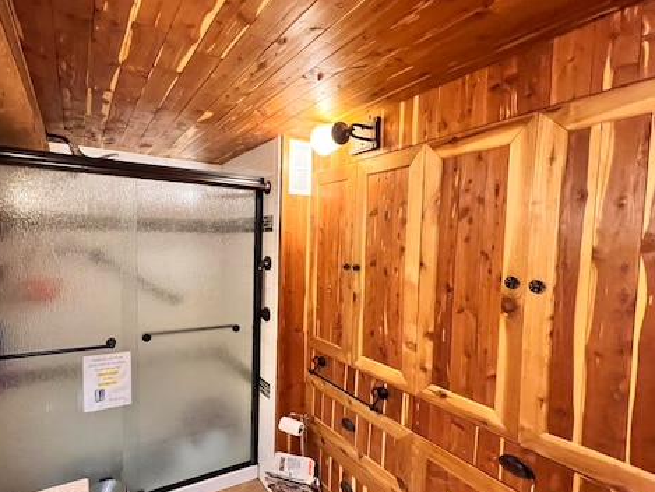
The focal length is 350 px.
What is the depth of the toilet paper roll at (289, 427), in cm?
201.6
